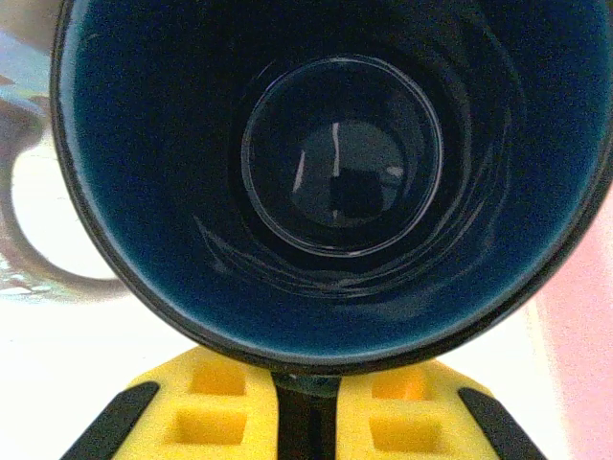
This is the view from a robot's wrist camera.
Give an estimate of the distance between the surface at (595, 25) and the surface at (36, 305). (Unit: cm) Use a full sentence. The vector from the surface at (595, 25) to the surface at (36, 305) has a length of 22.5 centimeters.
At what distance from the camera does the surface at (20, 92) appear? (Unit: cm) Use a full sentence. The depth of the surface at (20, 92) is 18.4 centimeters.
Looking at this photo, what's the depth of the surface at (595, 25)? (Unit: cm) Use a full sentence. The camera sees the surface at (595, 25) at a depth of 5.7 centimeters.
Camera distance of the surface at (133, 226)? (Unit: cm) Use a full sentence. In camera coordinates, the surface at (133, 226) has a depth of 7.1 centimeters.
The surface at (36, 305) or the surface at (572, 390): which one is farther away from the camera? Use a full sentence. As for the surface at (36, 305) and the surface at (572, 390), the farther away is the surface at (36, 305).
